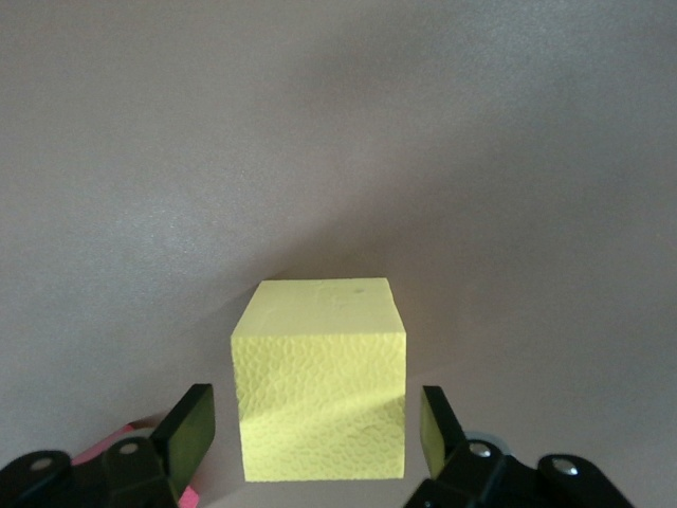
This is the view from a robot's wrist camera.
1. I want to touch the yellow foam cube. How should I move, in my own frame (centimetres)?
0.3 cm to the right, then 3.3 cm up, then 2.1 cm back.
